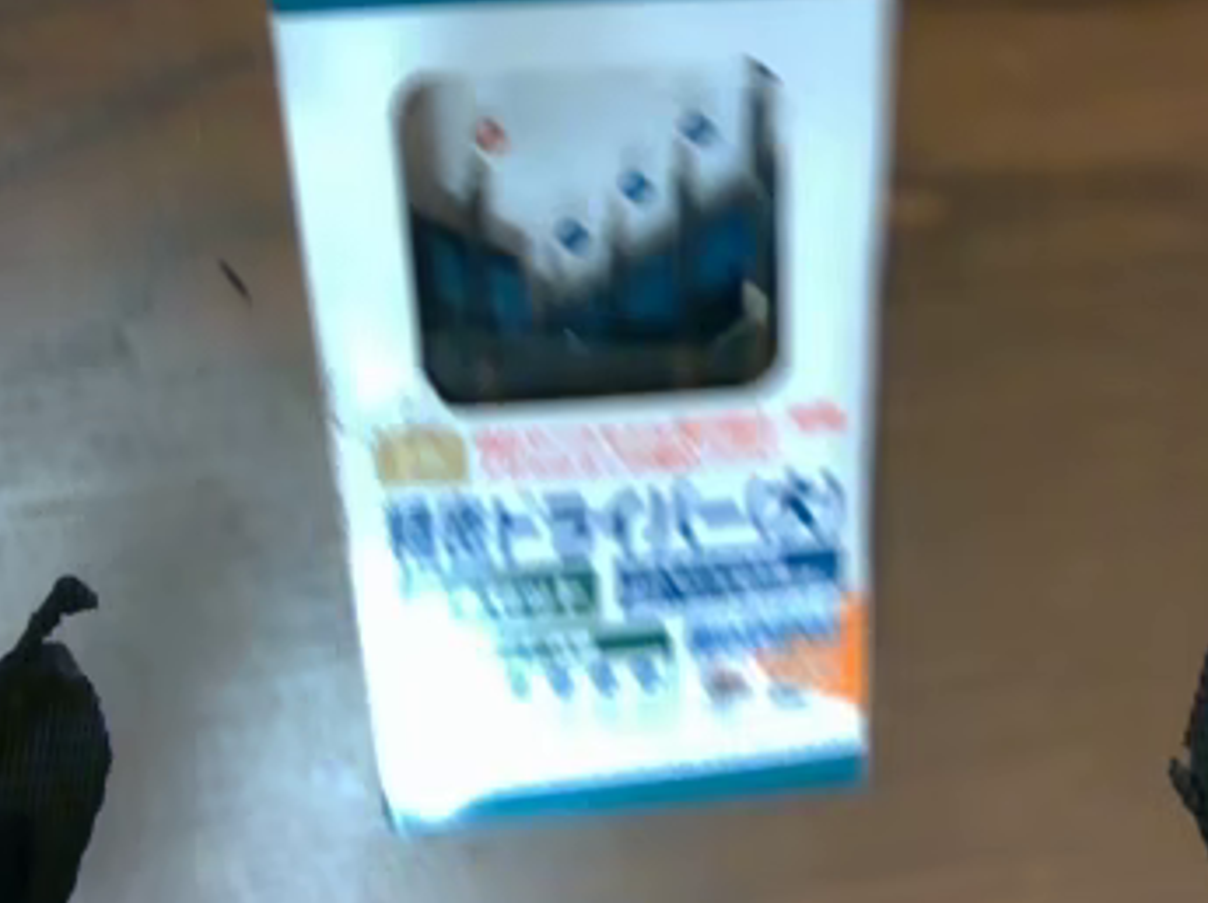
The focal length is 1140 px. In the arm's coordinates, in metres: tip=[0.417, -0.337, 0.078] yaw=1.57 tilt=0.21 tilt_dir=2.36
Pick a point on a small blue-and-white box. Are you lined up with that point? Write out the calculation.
Small blue-and-white box: pixel (596, 288)
Spot straight below the gripper: (564, 442)
Error right in the image ≈ 0.005 m
Error up in the image ≈ 0.021 m
Image right, in the arm's axes = (cos(yaw), sin(yaw)) = (cos(1.57), sin(1.57)) = (0.001, 1.000)
Image up, in the arm's axes = (-sin(yaw), cos(yaw)) = (-1.000, 0.001)
Move = error right * image right + error up * image up = 0.005 * (0.001, 1.000) + 0.021 * (-1.000, 0.001) = (-0.021, 0.005) m
New position = tip + move = (0.417, -0.337) + (-0.021, 0.005) = (0.396, -0.332) m
Length of the move = sqrt((-0.021)^2 + 0.005^2) = 0.022 m
Lined up (within 0.02 m)? 0.022 >= 0.02, so no
